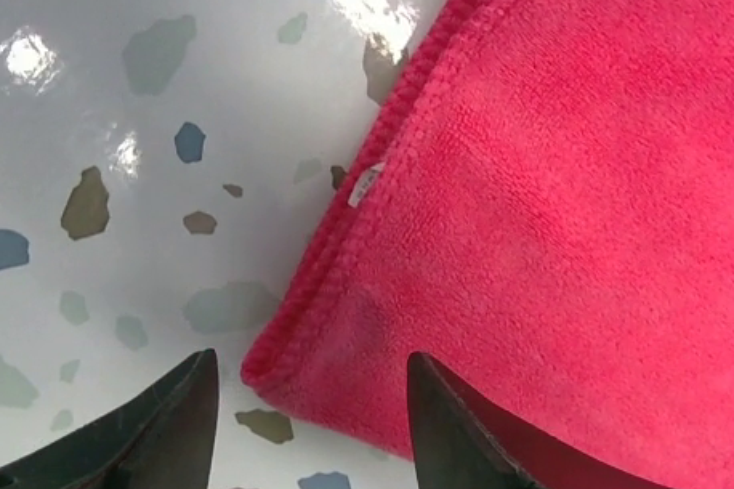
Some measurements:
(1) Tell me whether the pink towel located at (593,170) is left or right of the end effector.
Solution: My answer: right.
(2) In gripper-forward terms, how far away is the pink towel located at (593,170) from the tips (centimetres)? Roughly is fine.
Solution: It's 4 cm.
